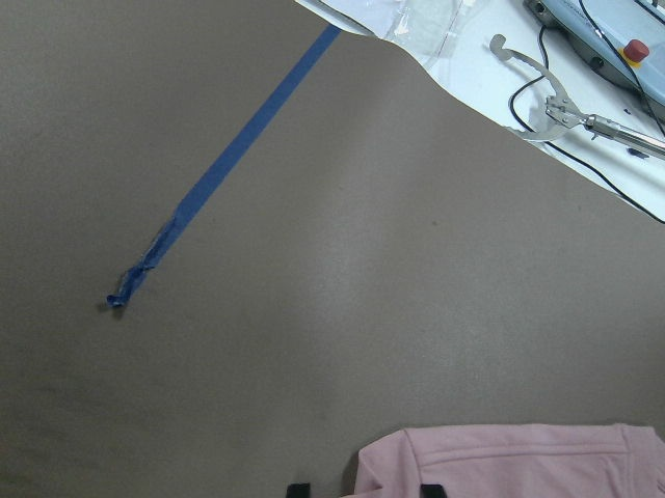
Could you estimate how far the spot at pixel (43, 177) is from the camera, in mm? Relative to the camera, the spot at pixel (43, 177) sits at a depth of 227 mm.
How far away from the viewer does the spot at pixel (77, 393) sit, in mm? The depth of the spot at pixel (77, 393) is 190 mm.
Find the distance between the spot at pixel (84, 471) and the spot at pixel (81, 230). Measure in mm. The distance of the spot at pixel (84, 471) from the spot at pixel (81, 230) is about 103 mm.
